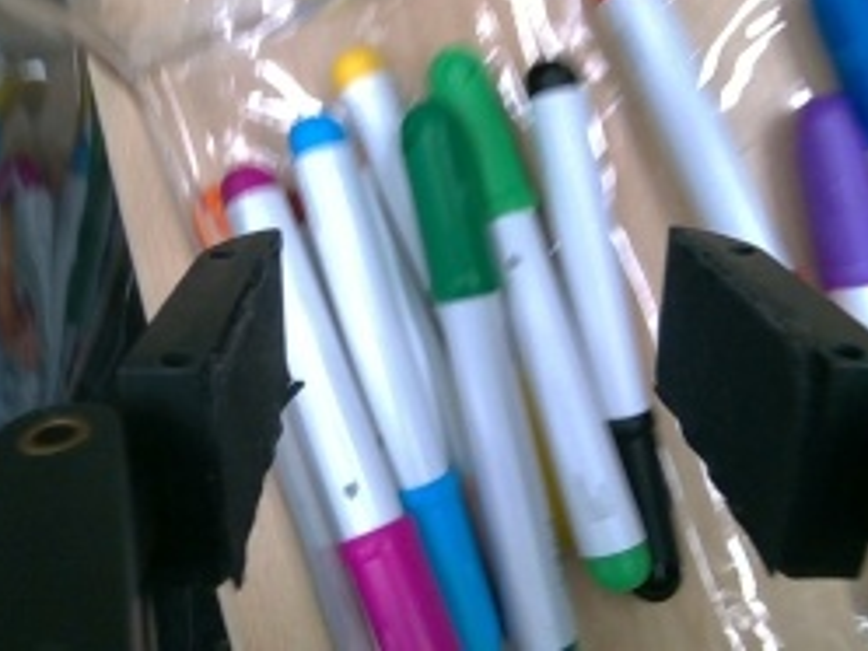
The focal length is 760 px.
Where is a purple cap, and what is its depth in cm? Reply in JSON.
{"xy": [848, 239], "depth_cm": 18.2}
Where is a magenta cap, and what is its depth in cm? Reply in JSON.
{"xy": [386, 558], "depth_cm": 17.2}
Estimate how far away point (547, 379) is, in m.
0.180
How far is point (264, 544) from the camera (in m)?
0.203
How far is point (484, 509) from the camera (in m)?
0.174
